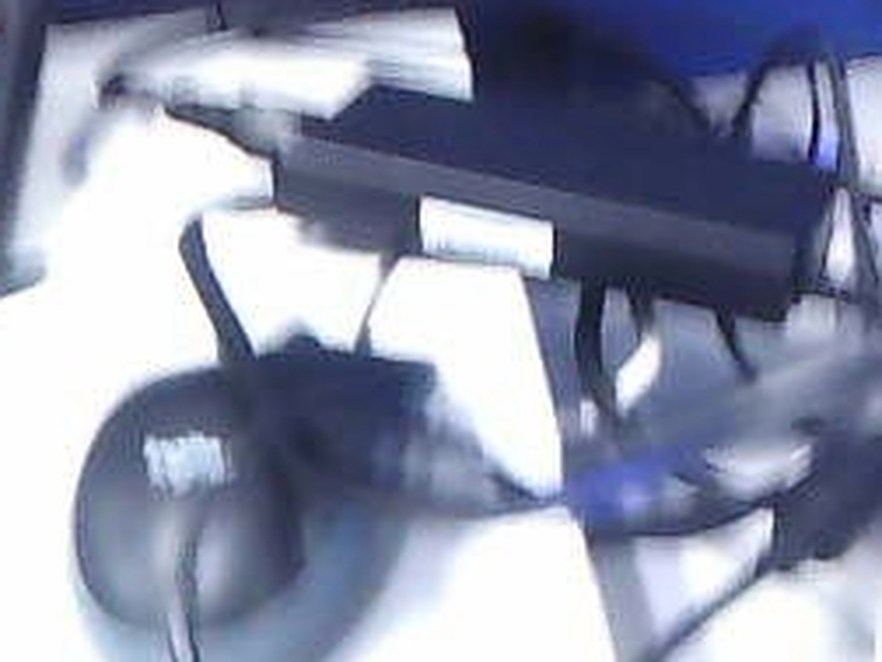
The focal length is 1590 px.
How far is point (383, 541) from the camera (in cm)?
27.7
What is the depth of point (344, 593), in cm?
26.1
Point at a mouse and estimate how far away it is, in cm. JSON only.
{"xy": [299, 548], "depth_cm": 25.4}
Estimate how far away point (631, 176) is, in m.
0.38
